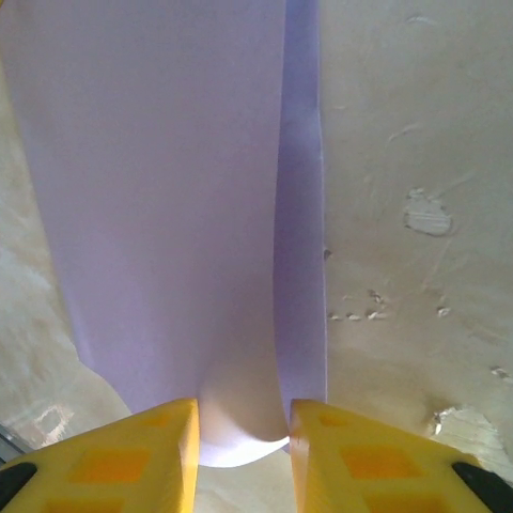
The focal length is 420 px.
### Tell me whether the jaws would still fall short of the lilac sheet at [149, 102] once pushed 5 cm along their axis. Reply YES or NO.
NO.

### Is the lilac sheet at [149, 102] left or right of the gripper, and by how much? Use cm. No need to be exact.
Left by 2 cm.

### Tell me the up/down offset of the lilac sheet at [149, 102] relative to the end effector's line of sight in the wrist image. Use cm. No need to be exact.
Up by 6 cm.

